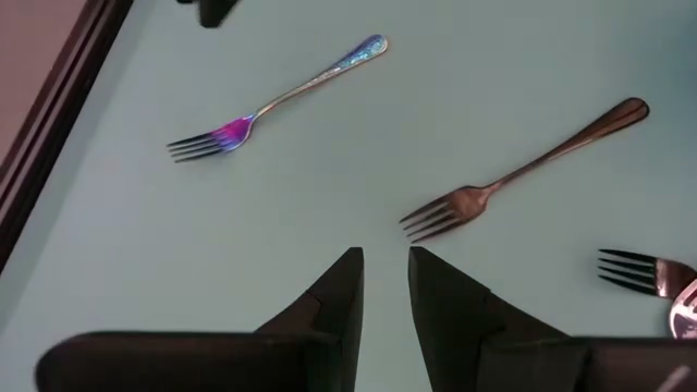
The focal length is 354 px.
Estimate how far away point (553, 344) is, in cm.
4.1
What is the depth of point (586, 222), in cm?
24.9
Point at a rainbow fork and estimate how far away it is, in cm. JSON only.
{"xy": [278, 100], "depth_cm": 30.9}
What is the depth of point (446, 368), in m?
0.07
